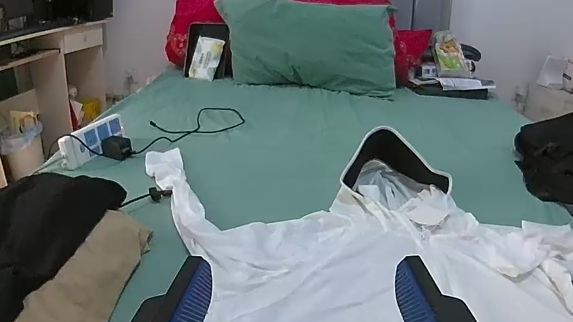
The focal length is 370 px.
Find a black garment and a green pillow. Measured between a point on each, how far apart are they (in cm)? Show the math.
Black garment: pixel (13, 242), depth ~ 35.4 cm
Green pillow: pixel (323, 46), depth ~ 133.9 cm
Difference in the image plane ~ 68.8 cm
Depth difference = 133.9 - 35.4 = 98.5 cm
Distance = sqrt(difference in the image plane**2 + depth difference**2) = sqrt(68.8**2 + 98.5**2) = 120.1 cm
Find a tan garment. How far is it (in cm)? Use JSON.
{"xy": [71, 307], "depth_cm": 32.6}
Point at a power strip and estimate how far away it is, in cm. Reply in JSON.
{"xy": [104, 127], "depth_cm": 78.6}
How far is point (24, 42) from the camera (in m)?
1.380
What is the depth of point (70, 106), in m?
1.665
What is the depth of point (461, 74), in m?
1.497
